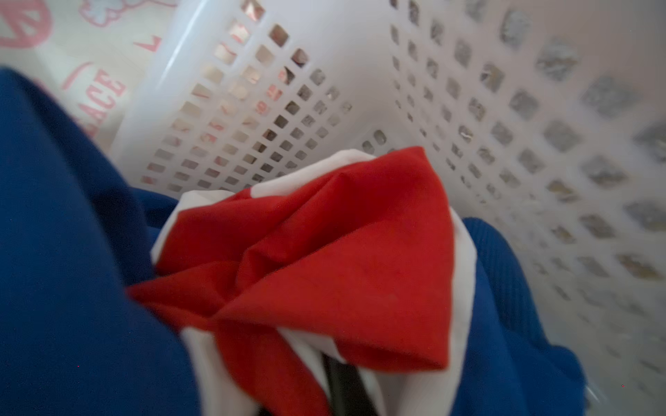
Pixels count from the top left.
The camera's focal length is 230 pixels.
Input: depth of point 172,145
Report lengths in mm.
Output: 137 mm
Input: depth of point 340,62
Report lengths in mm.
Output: 122 mm
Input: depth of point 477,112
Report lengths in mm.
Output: 83 mm
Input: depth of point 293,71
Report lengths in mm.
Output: 121 mm
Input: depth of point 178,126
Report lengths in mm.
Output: 130 mm
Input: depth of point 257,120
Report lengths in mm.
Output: 141 mm
